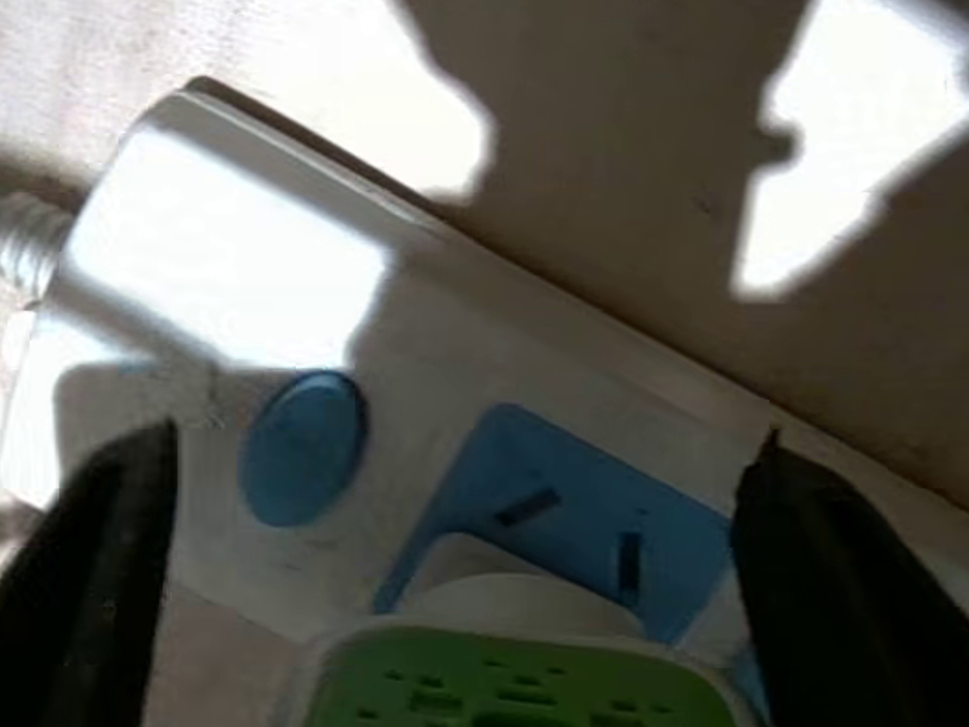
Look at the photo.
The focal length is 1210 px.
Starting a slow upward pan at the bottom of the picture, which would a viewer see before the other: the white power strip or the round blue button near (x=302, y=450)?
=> the round blue button
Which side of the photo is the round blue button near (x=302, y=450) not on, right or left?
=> right
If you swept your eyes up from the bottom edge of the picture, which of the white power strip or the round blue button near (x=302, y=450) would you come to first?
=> the round blue button
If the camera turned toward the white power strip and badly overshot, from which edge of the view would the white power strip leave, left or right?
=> right
